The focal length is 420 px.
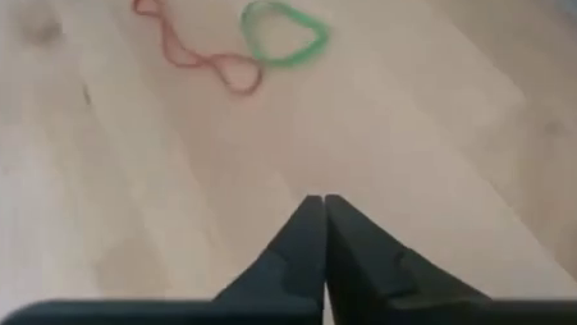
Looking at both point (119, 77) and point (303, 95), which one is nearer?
point (303, 95)

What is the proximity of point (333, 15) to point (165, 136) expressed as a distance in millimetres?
144

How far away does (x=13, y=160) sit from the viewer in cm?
33.3

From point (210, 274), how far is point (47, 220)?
0.142 m

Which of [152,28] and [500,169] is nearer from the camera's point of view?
[500,169]

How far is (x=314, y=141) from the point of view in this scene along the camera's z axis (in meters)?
0.258

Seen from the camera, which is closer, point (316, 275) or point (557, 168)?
point (316, 275)

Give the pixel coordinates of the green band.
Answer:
(285, 31)

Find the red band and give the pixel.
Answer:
[177, 53]

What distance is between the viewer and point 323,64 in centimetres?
27.2

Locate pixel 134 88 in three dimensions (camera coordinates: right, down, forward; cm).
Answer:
(-11.8, -5.7, 31.6)

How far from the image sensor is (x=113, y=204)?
0.290 metres

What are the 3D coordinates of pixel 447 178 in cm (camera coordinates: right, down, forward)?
(8.6, 0.9, 22.7)

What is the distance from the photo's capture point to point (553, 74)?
226 millimetres

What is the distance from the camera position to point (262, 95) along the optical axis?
0.913 feet

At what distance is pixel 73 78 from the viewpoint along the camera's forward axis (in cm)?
34.0

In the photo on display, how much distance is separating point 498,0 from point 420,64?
0.061 meters

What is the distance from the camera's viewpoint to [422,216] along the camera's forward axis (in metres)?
0.225

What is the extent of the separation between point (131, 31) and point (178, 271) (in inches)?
7.90
